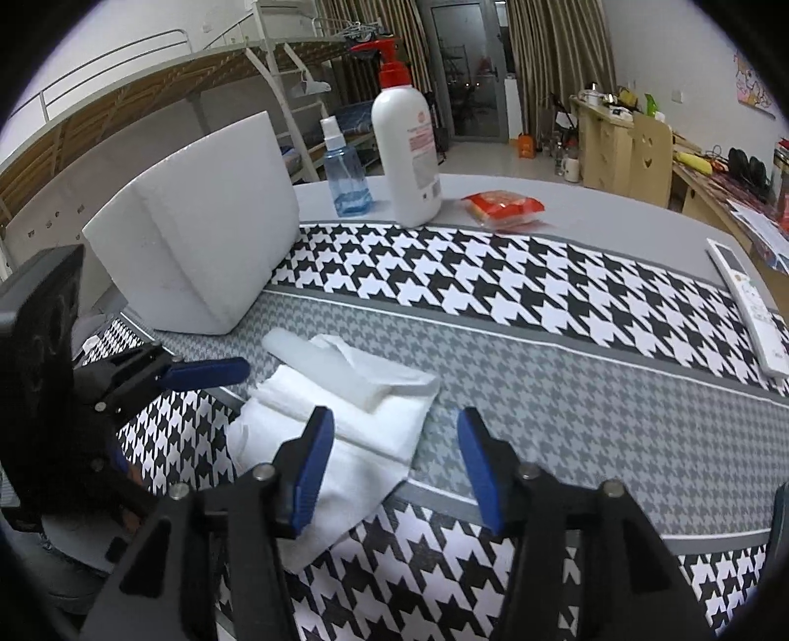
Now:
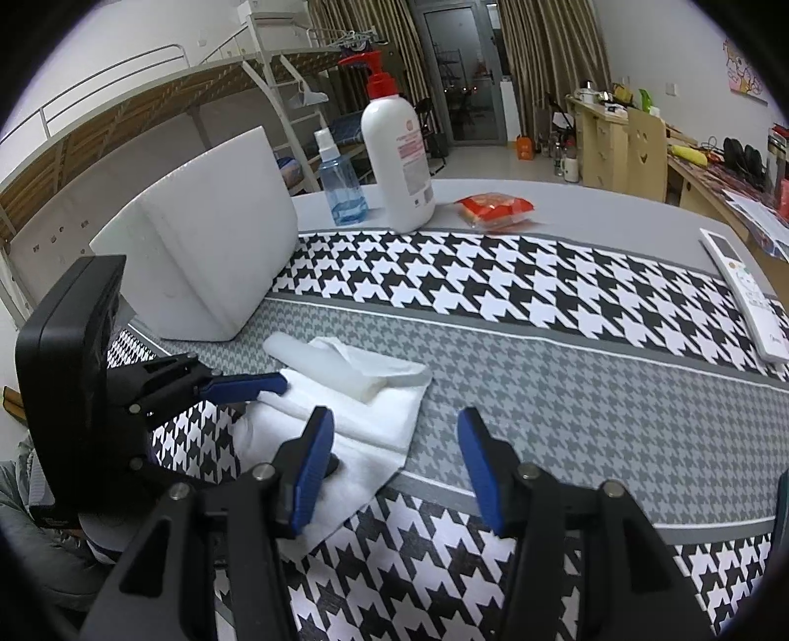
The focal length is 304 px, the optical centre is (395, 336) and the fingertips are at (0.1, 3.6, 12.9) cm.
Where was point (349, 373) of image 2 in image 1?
[353, 378]
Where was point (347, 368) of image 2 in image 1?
[350, 372]
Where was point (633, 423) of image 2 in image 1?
[642, 434]
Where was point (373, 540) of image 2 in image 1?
[381, 552]
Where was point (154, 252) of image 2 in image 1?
[149, 240]
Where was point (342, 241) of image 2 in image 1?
[345, 234]
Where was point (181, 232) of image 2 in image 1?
[178, 220]
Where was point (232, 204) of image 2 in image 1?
[232, 191]
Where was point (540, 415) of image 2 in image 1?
[552, 424]
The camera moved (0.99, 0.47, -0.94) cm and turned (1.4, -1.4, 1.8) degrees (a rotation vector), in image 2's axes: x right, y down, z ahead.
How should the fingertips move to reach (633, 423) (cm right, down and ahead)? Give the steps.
In image 1: (642, 434)
Lens distortion: too large to triangulate
Estimated depth: about 12.3 cm
Right of the camera: about 13.1 cm
Down from the camera: about 4.8 cm
Offset = (right, down, depth) - fingertips = (13.1, 4.8, 12.3) - (0.1, 3.6, 12.9) = (13.0, 1.2, -0.6) cm
Between the fingers? no
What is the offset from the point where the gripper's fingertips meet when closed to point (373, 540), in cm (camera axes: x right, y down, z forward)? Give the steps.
In image 1: (381, 552)
Lens distortion: too large to triangulate
Estimated depth: about 12.2 cm
Right of the camera: about -1.0 cm
Down from the camera: about 9.9 cm
Offset = (right, down, depth) - fingertips = (-1.0, 9.9, 12.2) - (0.1, 3.6, 12.9) = (-1.1, 6.3, -0.7) cm
Between the fingers? no
